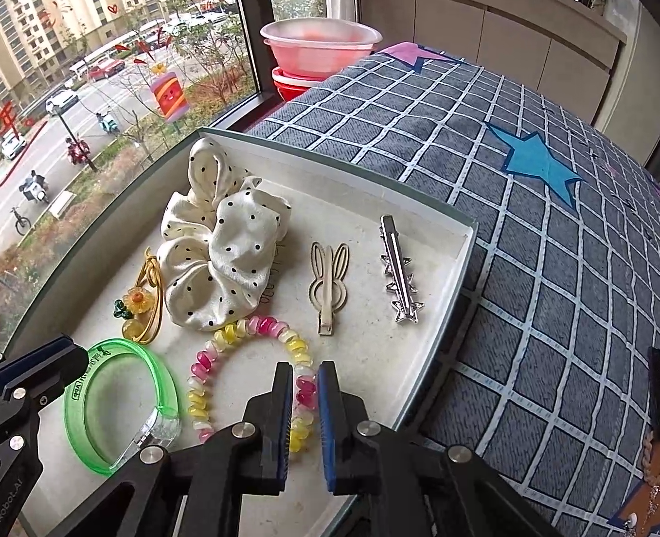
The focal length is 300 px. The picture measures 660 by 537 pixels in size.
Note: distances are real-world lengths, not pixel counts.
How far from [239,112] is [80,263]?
1.052 metres

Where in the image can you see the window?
[67,86]

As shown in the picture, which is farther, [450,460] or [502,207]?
[502,207]

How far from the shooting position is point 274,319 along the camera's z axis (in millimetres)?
143

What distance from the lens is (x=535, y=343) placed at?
14.3 centimetres

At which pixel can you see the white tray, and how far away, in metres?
[466, 252], 0.137 metres

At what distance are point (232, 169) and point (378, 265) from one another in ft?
0.321

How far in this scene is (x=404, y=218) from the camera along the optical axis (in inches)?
6.64

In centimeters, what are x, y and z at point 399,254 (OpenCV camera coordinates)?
(3.8, -0.8, 16.1)

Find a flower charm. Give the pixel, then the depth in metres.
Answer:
(143,305), 0.145 metres

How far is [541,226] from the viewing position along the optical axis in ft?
0.629

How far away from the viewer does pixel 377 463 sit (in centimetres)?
6.1

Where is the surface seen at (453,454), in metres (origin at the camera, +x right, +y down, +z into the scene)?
(0.033, 0.047, 0.062)

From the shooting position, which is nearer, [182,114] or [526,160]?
[526,160]

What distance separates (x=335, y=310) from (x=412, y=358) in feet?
0.151

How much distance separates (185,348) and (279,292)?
5.9cm

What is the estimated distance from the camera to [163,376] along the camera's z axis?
123mm

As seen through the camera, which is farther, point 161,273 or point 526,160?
point 526,160

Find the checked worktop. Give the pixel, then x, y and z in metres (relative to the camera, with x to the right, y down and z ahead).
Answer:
(554, 257), at (0.167, -0.013, 0.176)

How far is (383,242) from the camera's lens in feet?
0.575

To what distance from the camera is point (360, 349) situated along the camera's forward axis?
142 millimetres
